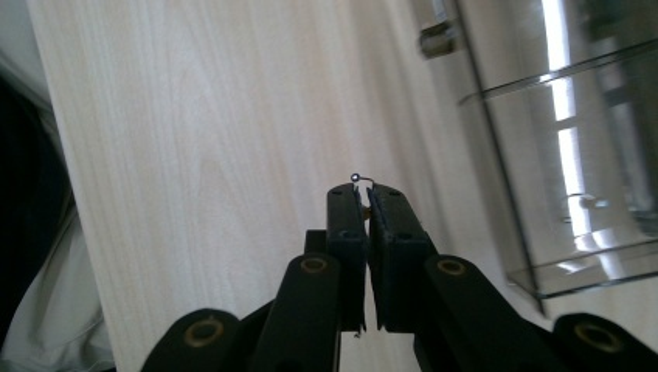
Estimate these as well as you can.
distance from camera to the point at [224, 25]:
164 mm
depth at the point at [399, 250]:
72 mm
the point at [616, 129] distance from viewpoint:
165 mm
